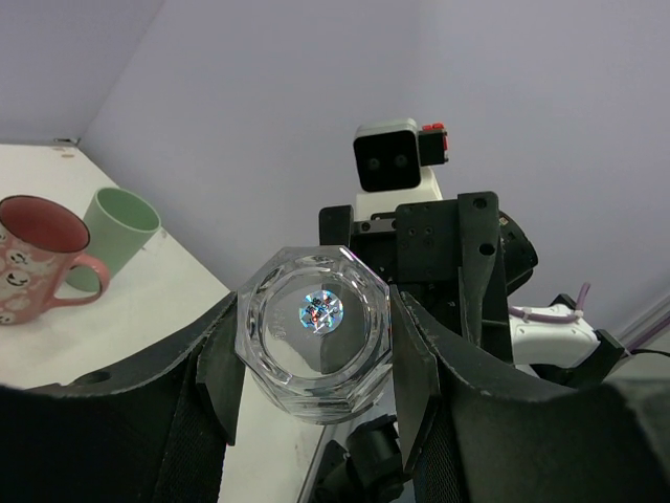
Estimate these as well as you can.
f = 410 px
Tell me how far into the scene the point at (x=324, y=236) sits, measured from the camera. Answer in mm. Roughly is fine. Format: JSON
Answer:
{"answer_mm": 247}
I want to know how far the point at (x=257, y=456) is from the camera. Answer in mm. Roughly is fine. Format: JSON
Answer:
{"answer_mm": 537}
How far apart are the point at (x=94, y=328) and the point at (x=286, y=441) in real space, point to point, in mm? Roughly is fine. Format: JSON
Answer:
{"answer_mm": 304}
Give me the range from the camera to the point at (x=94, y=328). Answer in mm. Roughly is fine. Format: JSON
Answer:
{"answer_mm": 511}
